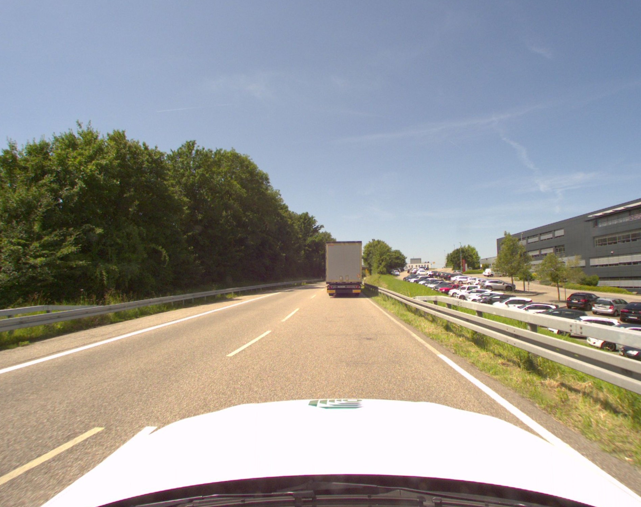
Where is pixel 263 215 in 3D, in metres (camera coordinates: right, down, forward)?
(-7.54, -4.87, 44.55)

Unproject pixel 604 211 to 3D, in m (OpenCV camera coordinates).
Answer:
(48.29, -7.02, 55.05)

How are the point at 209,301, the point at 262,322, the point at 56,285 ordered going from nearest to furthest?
the point at 262,322
the point at 56,285
the point at 209,301

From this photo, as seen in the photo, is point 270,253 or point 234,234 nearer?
point 234,234

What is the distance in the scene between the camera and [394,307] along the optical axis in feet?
49.0

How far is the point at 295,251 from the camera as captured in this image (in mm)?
74760

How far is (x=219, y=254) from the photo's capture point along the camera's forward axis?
34.0 metres

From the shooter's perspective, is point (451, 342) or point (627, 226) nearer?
point (451, 342)

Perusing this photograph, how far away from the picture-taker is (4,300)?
1434cm

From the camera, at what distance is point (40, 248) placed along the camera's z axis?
15.4 m

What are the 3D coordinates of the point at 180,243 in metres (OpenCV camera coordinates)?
(-11.17, -0.70, 26.68)

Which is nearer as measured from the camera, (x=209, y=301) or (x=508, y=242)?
(x=209, y=301)

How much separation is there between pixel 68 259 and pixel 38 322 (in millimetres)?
7799

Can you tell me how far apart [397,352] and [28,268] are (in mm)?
16712

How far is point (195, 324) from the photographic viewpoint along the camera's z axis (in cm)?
1093

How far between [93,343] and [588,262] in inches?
2788

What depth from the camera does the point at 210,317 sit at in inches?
509

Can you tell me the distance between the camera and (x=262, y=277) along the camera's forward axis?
5144 cm

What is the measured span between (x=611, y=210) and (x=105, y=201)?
7028cm

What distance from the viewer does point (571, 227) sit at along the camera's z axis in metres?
64.7

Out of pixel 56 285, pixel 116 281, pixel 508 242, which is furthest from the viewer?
pixel 508 242

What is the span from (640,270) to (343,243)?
5054 cm

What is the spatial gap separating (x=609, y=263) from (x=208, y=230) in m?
60.6
